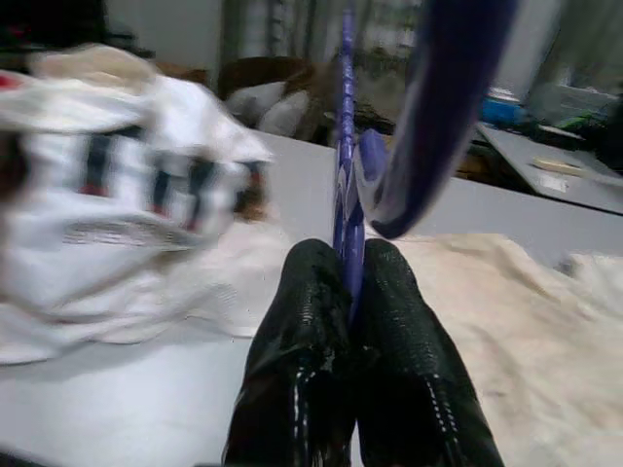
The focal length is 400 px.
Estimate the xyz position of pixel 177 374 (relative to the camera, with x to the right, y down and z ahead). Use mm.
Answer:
(-91, 98, 267)

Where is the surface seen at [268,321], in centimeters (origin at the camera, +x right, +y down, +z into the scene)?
(-0.8, 1.6, 6.8)

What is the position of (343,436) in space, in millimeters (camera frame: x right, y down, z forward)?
(5, 32, 61)

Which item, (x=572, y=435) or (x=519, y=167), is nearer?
(x=572, y=435)

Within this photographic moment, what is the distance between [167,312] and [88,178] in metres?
0.113

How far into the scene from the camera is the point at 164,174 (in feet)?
1.008

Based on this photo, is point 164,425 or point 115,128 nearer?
point 164,425

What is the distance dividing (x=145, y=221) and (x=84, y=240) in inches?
1.65

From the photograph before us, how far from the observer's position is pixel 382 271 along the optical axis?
77mm

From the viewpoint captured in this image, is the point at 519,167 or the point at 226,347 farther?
the point at 519,167

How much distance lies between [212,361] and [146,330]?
0.055m

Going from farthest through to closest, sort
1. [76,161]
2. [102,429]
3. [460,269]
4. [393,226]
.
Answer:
1. [460,269]
2. [76,161]
3. [102,429]
4. [393,226]

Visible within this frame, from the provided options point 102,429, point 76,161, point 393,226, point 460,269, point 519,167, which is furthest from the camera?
point 519,167

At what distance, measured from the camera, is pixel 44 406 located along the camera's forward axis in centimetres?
23.0

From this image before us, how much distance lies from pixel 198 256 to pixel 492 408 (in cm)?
26.1

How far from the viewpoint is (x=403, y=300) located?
0.070m

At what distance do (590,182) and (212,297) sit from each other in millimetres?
1043

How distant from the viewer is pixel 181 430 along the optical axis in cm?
23.5

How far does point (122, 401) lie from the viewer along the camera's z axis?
0.242 m

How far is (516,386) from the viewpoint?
1.004ft

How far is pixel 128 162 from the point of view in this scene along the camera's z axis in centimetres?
29.7

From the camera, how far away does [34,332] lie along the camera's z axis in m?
0.247

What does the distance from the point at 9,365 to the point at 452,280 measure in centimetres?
39.3
